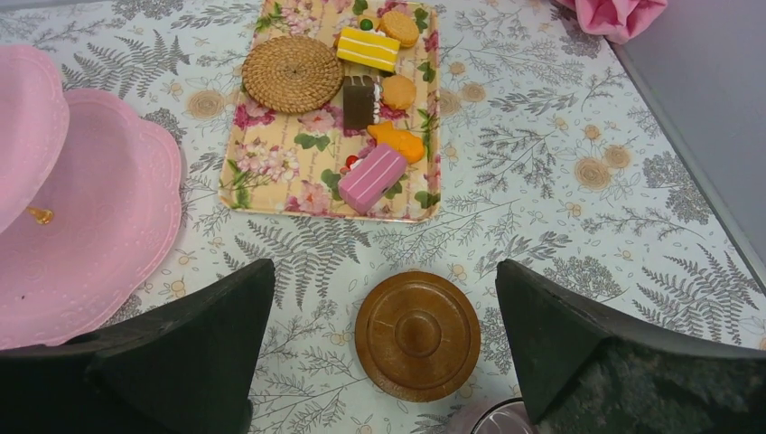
Q1. Compute the offset of the little orange biscuits from the fingertips (where they meet when closed) in the camera frame, x forward, y left, z up, in m.
A1. (0.274, -0.013, 0.158)

